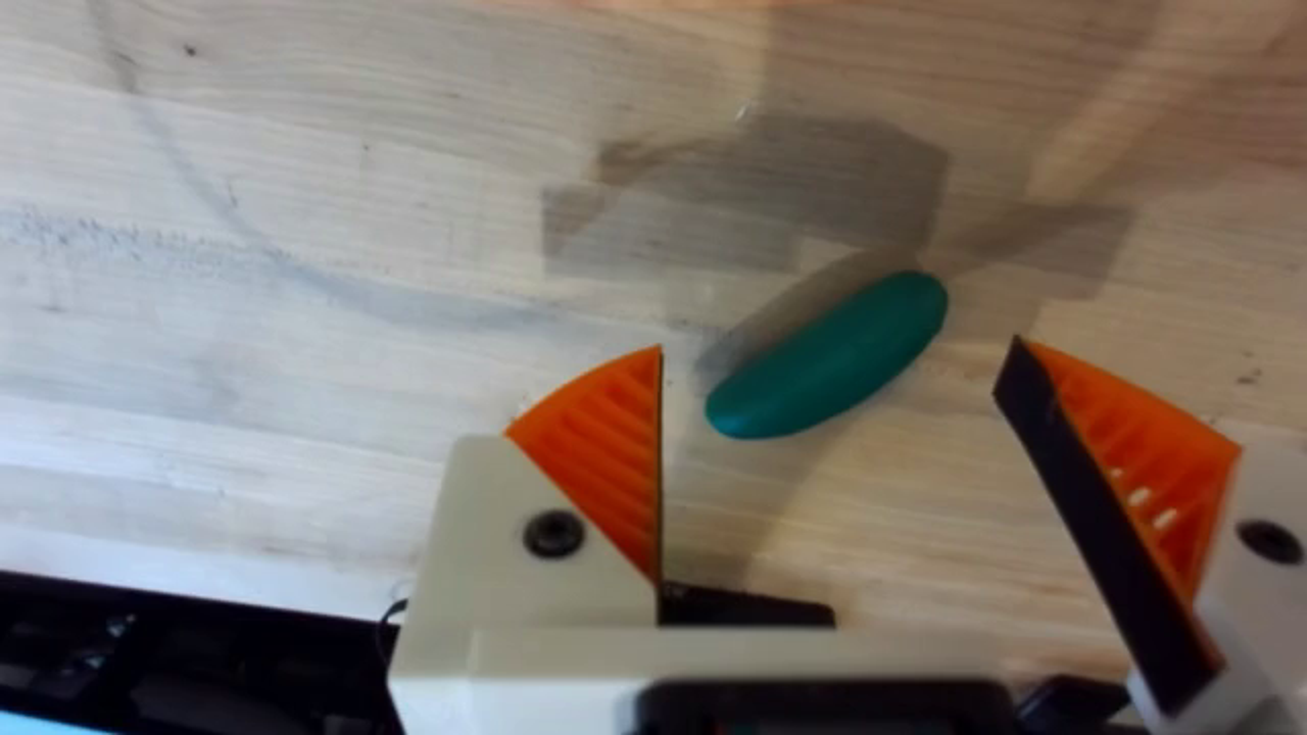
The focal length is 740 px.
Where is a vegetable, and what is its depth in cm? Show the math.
Pixel: (832, 356)
Edges: (726, 433), (945, 290)
Size in pixels = sqrt((945 - 726)^2 + (433 - 290)^2) = 262 px
True size: about 8.6 cm
Distance = focal length * true size / size in pixels = 740 * 8.6 / 262 = 24.3 cm
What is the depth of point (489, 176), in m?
0.238
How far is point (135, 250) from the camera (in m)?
0.261
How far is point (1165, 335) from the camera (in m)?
0.254
